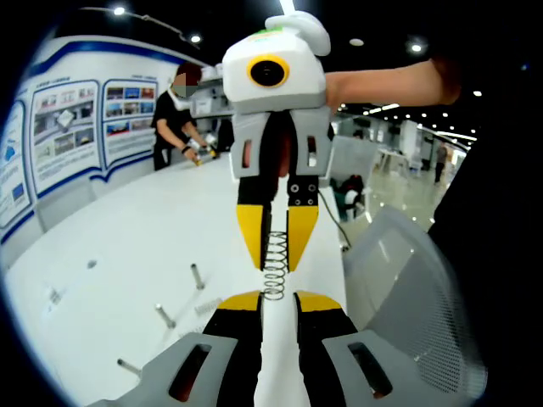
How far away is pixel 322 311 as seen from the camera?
78 millimetres

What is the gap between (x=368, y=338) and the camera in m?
0.049

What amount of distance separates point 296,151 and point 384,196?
12.521 feet

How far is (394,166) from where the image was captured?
4435mm

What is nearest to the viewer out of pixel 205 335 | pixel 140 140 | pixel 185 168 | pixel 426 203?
pixel 205 335

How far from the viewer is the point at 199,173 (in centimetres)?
103.5

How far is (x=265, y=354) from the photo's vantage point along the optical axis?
191mm

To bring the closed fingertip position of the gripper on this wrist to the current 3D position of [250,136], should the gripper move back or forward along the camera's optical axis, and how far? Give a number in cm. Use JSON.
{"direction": "forward", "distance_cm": 2.2}

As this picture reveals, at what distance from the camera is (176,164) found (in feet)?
4.352

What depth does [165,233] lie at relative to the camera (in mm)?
443

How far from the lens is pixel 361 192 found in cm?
103.2

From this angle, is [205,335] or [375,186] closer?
[205,335]

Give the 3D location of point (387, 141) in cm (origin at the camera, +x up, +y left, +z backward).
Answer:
(220.3, -372.4, -483.3)

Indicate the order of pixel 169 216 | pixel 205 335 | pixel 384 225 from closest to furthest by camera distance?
1. pixel 205 335
2. pixel 384 225
3. pixel 169 216

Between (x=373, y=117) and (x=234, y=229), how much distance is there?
20.813ft

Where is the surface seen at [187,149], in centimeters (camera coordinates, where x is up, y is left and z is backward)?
(39.5, 59.7, -107.7)

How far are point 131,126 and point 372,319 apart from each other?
2724 millimetres

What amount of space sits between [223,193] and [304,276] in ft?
1.689

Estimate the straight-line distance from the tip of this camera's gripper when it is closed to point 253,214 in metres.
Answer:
0.058

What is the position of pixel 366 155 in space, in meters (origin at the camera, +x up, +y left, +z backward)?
(0.376, -0.659, -1.145)

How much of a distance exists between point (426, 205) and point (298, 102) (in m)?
4.295

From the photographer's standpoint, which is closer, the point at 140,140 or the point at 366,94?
the point at 366,94

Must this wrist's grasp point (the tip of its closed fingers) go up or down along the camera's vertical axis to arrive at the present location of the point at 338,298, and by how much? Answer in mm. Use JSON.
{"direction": "down", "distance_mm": 108}

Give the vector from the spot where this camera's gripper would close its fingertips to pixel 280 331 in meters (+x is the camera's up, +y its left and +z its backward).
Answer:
(-0.131, -0.005, -0.114)

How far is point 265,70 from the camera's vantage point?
0.298ft

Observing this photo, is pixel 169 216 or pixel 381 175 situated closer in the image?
pixel 169 216

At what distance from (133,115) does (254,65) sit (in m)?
2.582
